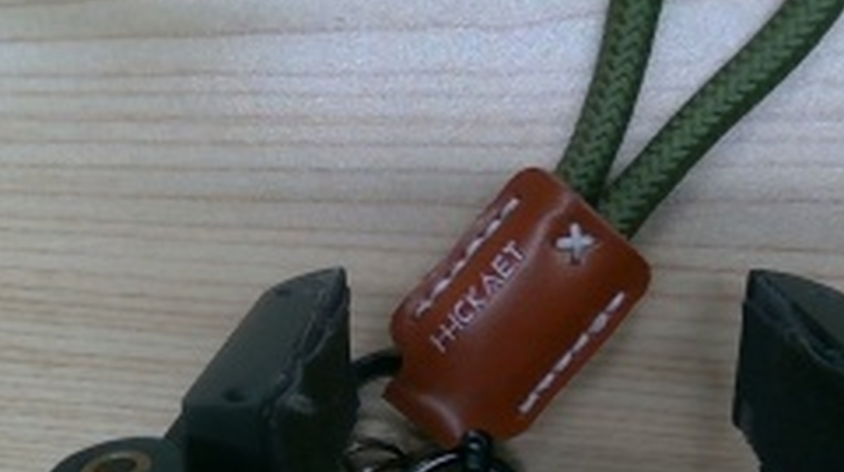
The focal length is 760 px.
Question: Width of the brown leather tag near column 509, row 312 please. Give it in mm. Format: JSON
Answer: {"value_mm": 23}

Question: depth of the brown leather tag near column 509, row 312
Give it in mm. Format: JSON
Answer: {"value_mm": 103}

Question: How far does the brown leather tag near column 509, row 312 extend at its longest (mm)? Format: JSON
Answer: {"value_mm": 38}

